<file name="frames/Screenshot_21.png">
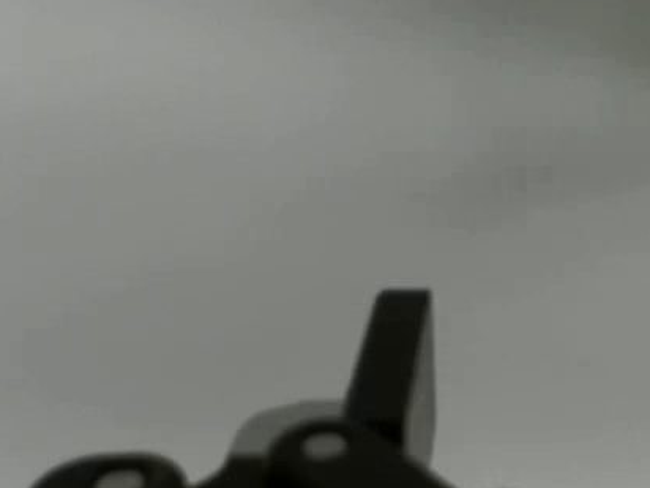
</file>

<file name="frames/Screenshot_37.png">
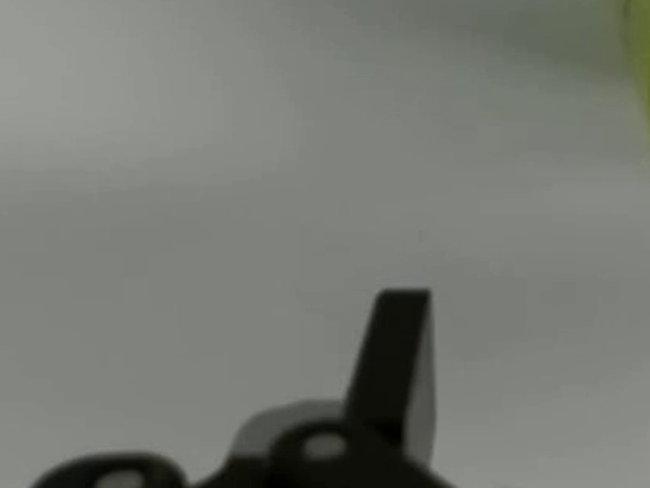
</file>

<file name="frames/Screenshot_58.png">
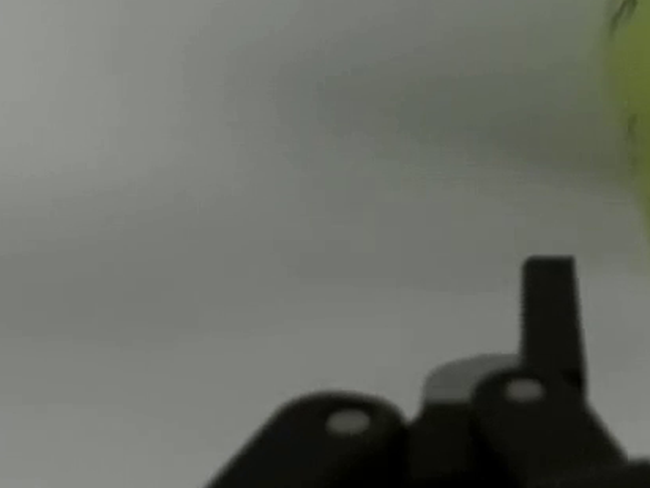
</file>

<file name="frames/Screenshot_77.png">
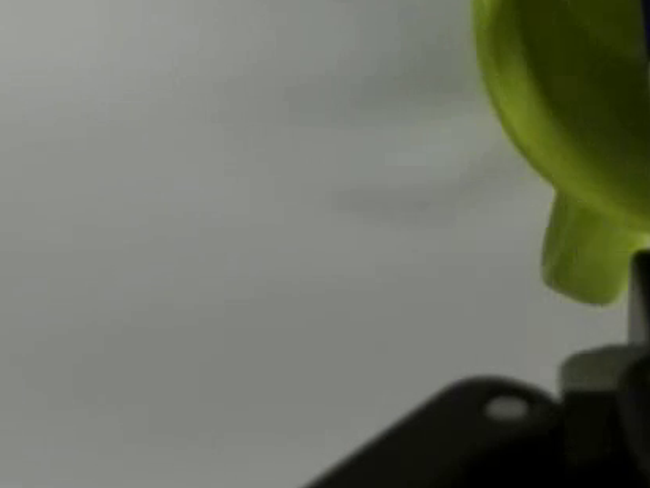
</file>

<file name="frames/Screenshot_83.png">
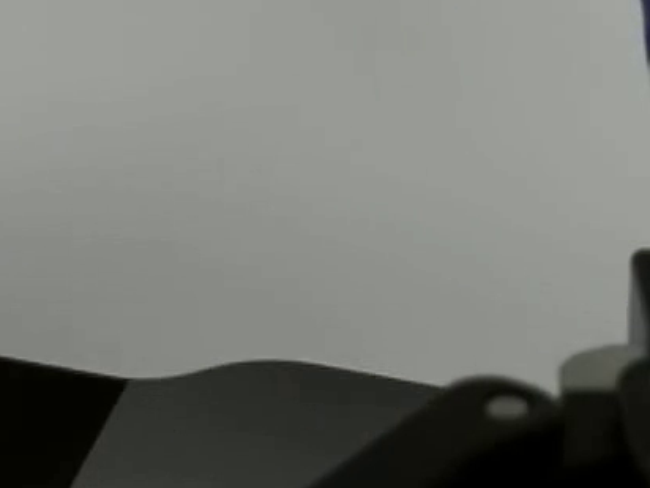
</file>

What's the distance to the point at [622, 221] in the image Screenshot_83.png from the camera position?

about 49.9 cm

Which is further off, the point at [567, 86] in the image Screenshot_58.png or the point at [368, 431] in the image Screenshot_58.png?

the point at [567, 86] in the image Screenshot_58.png

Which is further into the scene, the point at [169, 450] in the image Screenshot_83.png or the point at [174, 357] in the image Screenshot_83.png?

the point at [169, 450] in the image Screenshot_83.png

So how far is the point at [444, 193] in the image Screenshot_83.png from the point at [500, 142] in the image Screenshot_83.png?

about 3.6 cm

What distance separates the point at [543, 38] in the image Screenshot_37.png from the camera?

about 25.4 cm

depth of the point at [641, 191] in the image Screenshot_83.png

about 48.9 cm

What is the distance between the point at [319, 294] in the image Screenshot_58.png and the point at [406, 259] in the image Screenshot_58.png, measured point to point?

about 2.2 cm

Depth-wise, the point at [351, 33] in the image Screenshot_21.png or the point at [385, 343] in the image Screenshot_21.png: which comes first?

the point at [385, 343] in the image Screenshot_21.png

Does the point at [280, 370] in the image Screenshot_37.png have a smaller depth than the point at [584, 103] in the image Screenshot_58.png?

no

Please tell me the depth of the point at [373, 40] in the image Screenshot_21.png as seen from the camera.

about 29.1 cm

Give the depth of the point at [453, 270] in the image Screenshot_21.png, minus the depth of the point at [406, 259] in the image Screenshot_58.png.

5.5 cm

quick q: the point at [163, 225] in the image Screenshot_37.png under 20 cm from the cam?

no

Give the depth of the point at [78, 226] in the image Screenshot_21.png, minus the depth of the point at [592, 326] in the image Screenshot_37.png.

4.6 cm

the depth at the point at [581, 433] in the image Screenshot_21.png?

about 34.9 cm

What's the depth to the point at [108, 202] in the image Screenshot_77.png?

about 34.1 cm

